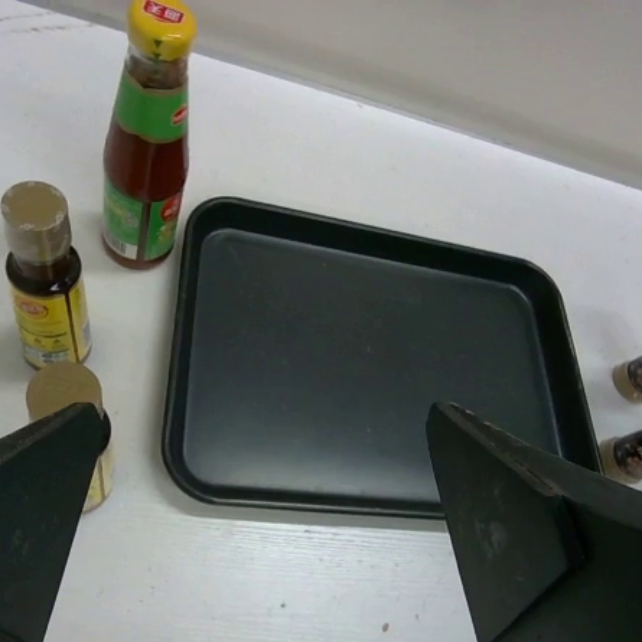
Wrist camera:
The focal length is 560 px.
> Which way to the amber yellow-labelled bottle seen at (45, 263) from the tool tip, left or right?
It's left for the amber yellow-labelled bottle seen at (45, 263).
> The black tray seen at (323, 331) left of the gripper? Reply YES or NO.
NO
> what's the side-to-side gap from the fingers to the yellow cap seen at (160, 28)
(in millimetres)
51mm left.
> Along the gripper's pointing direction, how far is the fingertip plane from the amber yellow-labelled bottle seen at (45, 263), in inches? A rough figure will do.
Roughly 5in ahead of the tips.
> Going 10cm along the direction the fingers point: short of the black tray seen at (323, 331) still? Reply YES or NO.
YES
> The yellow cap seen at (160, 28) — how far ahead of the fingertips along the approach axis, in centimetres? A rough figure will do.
Roughly 21cm.
